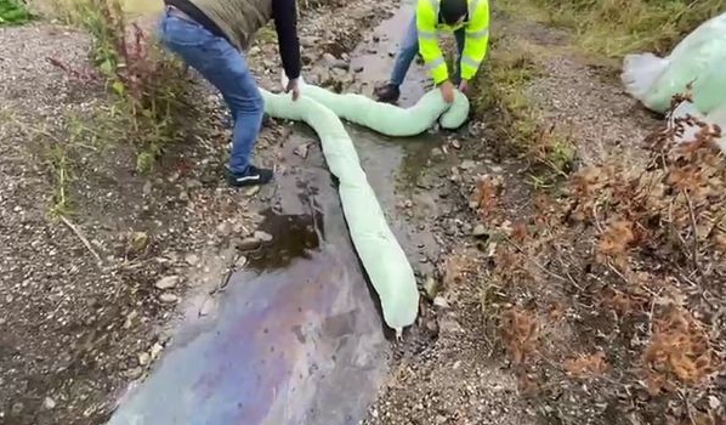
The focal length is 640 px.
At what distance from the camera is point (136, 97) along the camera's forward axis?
4174 mm

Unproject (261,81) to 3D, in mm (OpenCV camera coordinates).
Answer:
(-883, -1136, 5530)

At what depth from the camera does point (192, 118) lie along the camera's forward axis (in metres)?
4.77

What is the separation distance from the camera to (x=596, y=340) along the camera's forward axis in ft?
10.9

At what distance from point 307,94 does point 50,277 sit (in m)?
2.48

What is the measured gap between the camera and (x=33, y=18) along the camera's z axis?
5.69 m

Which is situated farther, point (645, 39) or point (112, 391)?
point (645, 39)

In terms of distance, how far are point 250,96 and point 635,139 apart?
9.17ft

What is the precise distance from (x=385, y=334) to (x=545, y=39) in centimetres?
399

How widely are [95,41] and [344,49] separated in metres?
2.39

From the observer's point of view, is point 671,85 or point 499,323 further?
point 671,85

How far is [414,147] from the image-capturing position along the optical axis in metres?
5.05

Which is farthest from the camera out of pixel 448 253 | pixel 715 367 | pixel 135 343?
pixel 448 253

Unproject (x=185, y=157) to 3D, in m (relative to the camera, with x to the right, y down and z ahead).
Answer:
(-1.25, -0.39, 4.47)

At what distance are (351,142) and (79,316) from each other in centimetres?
224

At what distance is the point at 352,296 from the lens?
380 centimetres

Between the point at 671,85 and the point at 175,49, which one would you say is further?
the point at 671,85

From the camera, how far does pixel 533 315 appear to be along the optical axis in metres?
3.37

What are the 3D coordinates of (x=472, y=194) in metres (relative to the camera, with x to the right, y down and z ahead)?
(0.78, -0.12, 4.51)

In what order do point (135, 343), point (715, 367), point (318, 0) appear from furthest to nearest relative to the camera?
1. point (318, 0)
2. point (135, 343)
3. point (715, 367)

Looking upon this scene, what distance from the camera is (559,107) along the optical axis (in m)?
5.03

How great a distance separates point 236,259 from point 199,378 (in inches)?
34.4

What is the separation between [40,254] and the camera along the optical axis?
3.62 metres
